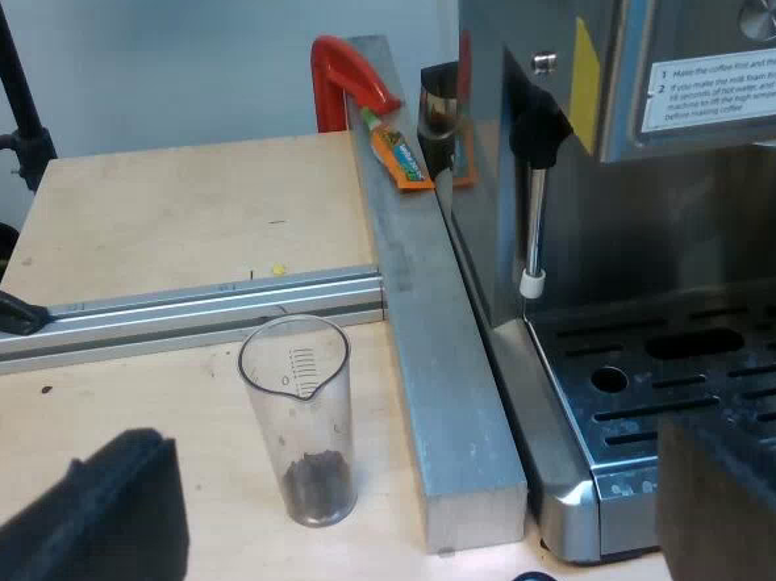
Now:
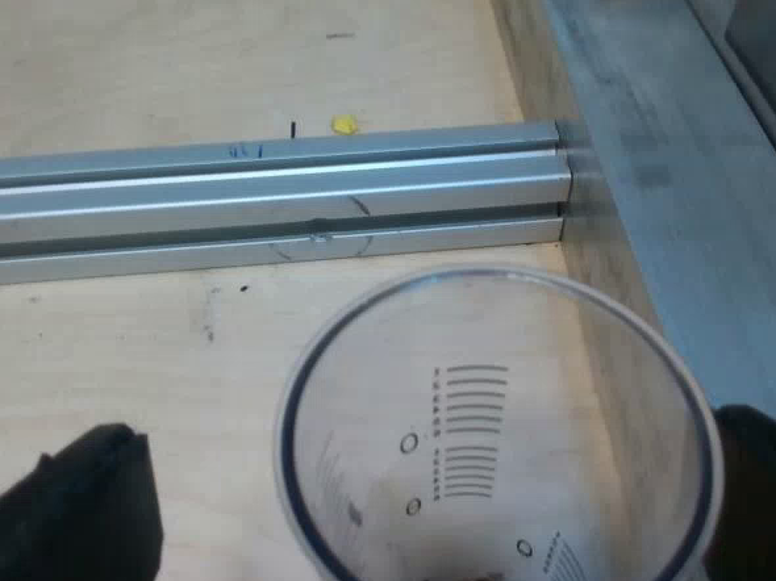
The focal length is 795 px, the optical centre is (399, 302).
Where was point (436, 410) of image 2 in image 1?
[292, 367]
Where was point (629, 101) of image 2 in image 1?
[401, 254]
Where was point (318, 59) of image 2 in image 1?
[265, 236]
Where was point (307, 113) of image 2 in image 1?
[258, 266]
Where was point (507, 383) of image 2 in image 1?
[314, 354]
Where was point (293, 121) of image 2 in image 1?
[251, 270]
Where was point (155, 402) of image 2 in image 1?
[187, 404]
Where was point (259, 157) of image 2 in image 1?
[233, 289]
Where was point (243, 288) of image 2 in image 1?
[227, 352]
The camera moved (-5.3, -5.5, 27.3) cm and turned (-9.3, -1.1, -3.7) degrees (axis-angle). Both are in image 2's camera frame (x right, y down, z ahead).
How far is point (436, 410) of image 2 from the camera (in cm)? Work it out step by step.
In image 1: (292, 367)
Lens distortion: small
Corrected for the turn = (292, 367) rotated by (9.3, 1.1, 3.7) degrees = (308, 231)
Disparity in y = 231 - 410 = -179 px
Pixels from centre = 231 - 302 = -71 px
Depth = (focal length · move down - pixels from centre · move ahead) / disparity = (795 · (-5.5) - (-71) · 27.3) / (-179) = (-4372.5 - (-1938.3)) / (-179) = -2434.2 / (-179) = 13.6 cm
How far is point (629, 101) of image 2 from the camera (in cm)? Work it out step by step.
In image 1: (401, 254)
Lens distortion: small
Corrected for the turn = (401, 254) rotated by (9.3, 1.1, 3.7) degrees = (424, 123)
Disparity in x = 424 - 629 = -205 px
Pixels from centre = 424 - 399 = 25 px
Depth = (focal length · move right - pixels from centre · move ahead) / disparity = (795 · (-5.3) - 25 · 27.3) / (-205) = (-4213.5 - 682.5) / (-205) = -4896 / (-205) = 23.9 cm
